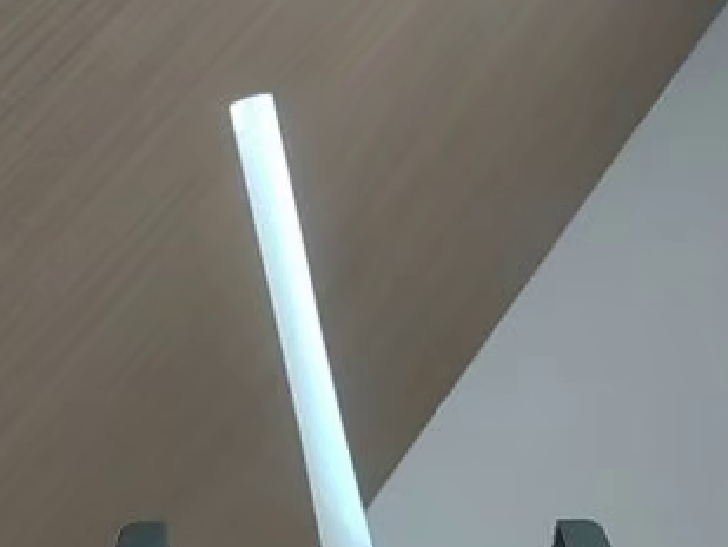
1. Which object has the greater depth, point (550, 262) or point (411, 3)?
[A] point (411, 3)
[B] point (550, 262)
[B] point (550, 262)
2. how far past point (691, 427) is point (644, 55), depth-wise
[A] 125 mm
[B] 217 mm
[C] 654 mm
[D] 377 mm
[A] 125 mm
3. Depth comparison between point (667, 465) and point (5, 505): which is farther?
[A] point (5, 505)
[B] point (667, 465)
[B] point (667, 465)
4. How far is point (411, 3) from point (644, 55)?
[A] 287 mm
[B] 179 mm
[A] 287 mm
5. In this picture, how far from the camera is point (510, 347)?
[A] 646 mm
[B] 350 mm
[A] 646 mm
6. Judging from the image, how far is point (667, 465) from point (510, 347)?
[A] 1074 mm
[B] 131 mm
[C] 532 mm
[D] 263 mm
[B] 131 mm
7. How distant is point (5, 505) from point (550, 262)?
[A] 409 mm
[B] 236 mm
[A] 409 mm
